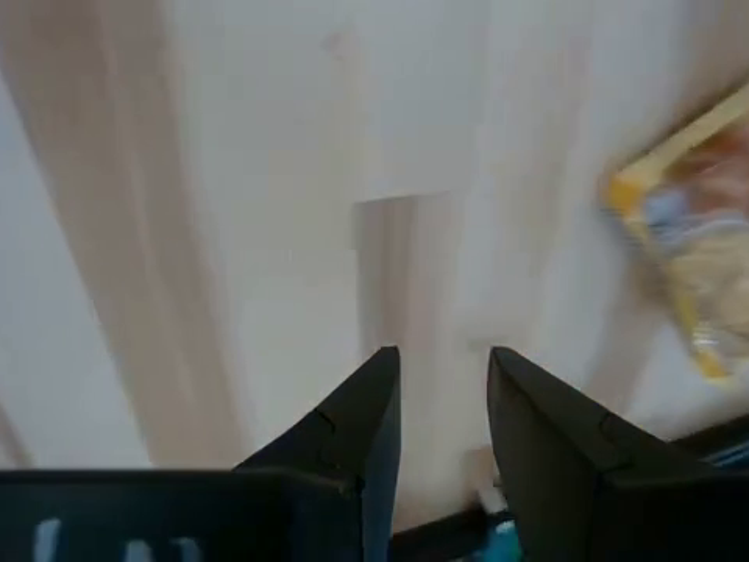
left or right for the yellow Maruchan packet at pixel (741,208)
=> Right, judging by the image.
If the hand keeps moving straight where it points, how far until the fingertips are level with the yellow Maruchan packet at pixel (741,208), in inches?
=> 3.6 in along the approach axis.
